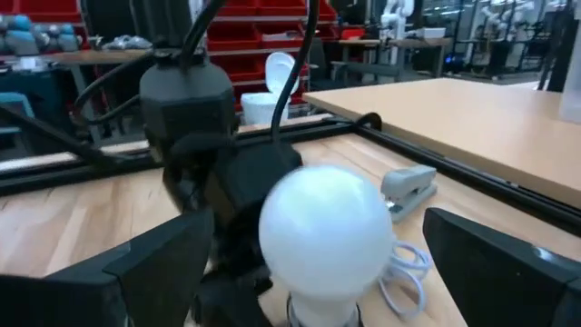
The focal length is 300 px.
the point at [109, 27] distance from lens (inches) = 113.7
the point at [369, 300] distance from lens (inches) = 9.7
the point at [313, 187] distance from lens (inches) = 5.2
